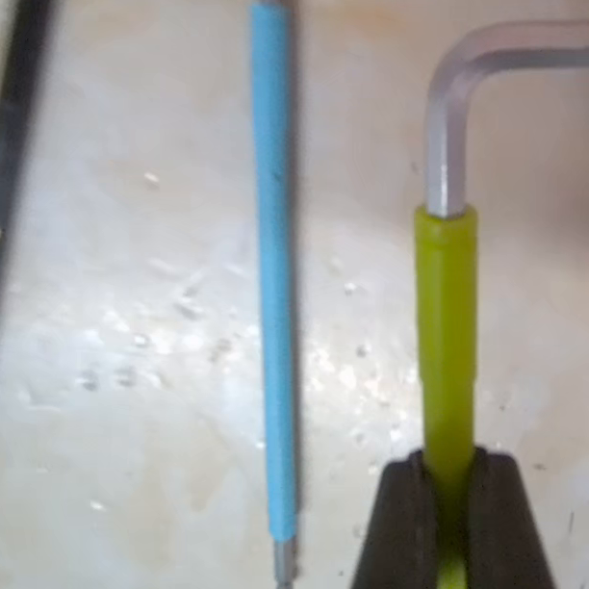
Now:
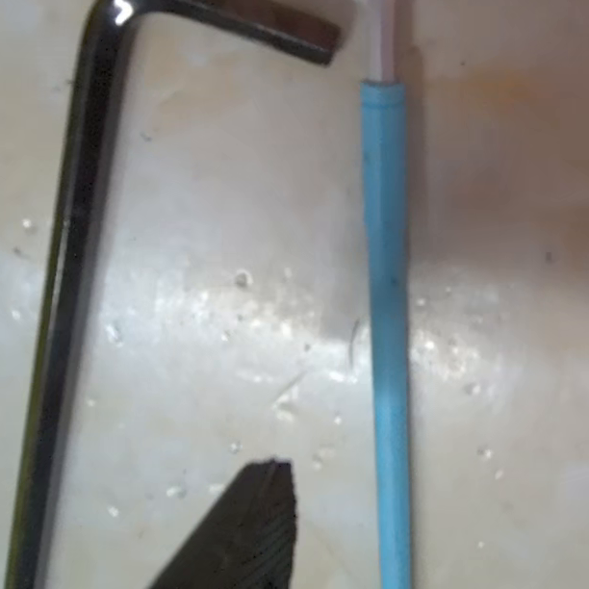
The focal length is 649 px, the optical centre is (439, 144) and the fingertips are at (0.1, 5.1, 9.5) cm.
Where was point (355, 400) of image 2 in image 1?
[247, 294]
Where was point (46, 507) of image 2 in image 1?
out of view
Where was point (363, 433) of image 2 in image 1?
[253, 326]
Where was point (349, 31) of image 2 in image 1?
out of view
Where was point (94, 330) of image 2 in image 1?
[21, 225]
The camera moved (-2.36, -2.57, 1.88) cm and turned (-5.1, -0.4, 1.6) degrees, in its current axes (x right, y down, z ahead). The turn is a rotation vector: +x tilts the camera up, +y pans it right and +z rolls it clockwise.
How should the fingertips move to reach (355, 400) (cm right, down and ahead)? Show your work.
Same point in image 1: (247, 294)
Lens distortion: small
Corrected for the turn = (247, 294) rotated by (5.1, 0.4, -1.6) degrees = (258, 239)
Shift in y = 239 - 400 = -161 px
Pixels from centre = 239 - 144 = 95 px
Depth = (focal length * move down - pixels from centre * move ahead) / shift = (649 * (-2.57) - 95 * 1.88) / (-161) = (-1667.93 - 178.6) / (-161) = -1846.53 / (-161) = 11.5 cm
Right of the camera ~ -1.5 cm
Down from the camera ~ 4.2 cm
Offset = (right, down, depth) - fingertips = (-1.5, 4.2, 11.5) - (0.1, 5.1, 9.5) = (-1.6, -0.9, 2.0) cm
If I closed now, would that point be between the fingertips? no
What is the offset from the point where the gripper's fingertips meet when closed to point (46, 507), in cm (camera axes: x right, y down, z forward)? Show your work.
Same point in image 1: out of view, so can't triangulate
Depth ~ 12.9 cm
Right of the camera ~ -7.9 cm
Down from the camera ~ 6.8 cm
Offset = (right, down, depth) - fingertips = (-7.9, 6.8, 12.9) - (0.1, 5.1, 9.5) = (-8.0, 1.7, 3.4) cm
If I closed now, would that point be between the fingertips? no
